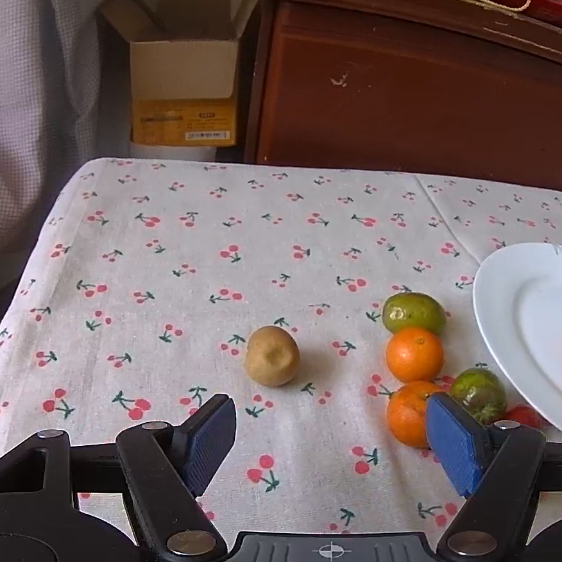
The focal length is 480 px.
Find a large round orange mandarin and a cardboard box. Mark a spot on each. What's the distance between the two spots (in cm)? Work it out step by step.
Large round orange mandarin: pixel (416, 349), depth ≈ 23.3 cm
Cardboard box: pixel (184, 48), depth ≈ 46.4 cm
Difference across the image ≈ 35.9 cm
Depth difference = 46.4 - 23.3 = 23.1 cm
Total distance = sqrt(difference across the image^2 + depth difference^2) = sqrt(35.9^2 + 23.1^2) = 42.7 cm
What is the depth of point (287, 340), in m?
0.22
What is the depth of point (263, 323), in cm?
25.6
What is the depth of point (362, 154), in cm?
43.9
